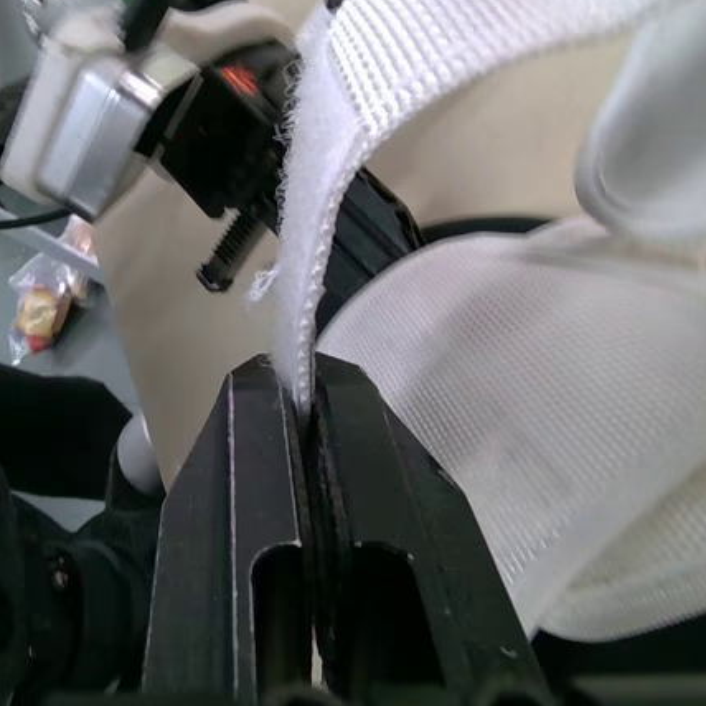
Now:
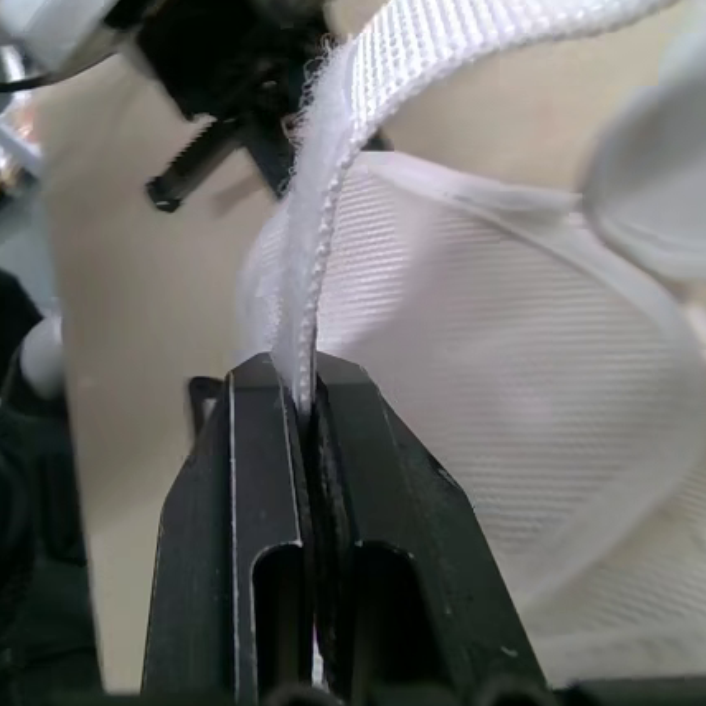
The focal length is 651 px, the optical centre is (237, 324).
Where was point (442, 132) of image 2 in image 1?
[454, 172]
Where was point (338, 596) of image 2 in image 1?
on the gripper
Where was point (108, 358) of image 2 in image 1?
[193, 443]
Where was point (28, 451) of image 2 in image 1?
[139, 544]
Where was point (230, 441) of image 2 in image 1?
on the gripper
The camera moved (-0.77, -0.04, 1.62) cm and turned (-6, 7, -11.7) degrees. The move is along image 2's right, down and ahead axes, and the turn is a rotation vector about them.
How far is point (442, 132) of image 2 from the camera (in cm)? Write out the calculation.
Same point in image 1: (454, 172)
Lens distortion: small
With the camera's turn undone = (454, 172) rotated by (6, -7, 11.7) degrees = (406, 145)
Disparity in x = 406 - 442 = -36 px
Pixels from centre = 406 - 237 = 169 px
Depth = (focal length · move right - pixels from centre · move ahead) / disparity = (651 · (-0.77) - 169 · 1.62) / (-36) = (-501.27 - 273.78) / (-36) = -775.05 / (-36) = 21.5 cm
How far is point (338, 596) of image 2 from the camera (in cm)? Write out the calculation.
Same point in image 1: it moves with the camera, so can't triangulate
Estimated depth ≈ 6.3 cm
